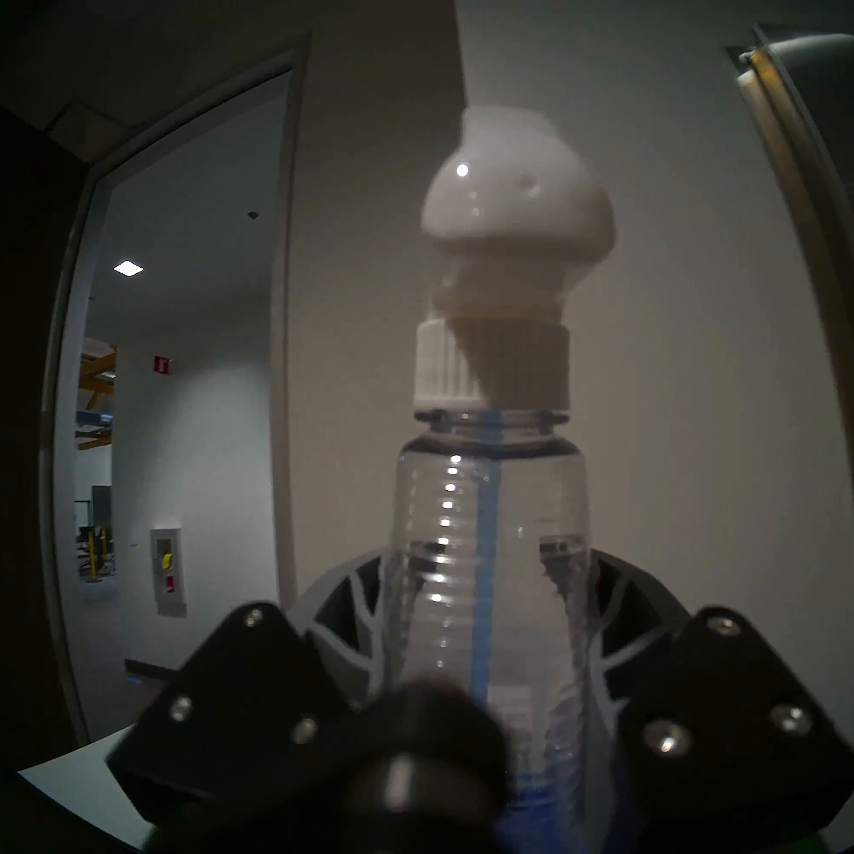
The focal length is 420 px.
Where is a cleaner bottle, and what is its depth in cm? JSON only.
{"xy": [489, 558], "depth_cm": 8.2}
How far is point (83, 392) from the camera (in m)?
3.230
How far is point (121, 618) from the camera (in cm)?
275.0
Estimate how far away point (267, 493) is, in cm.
248.1
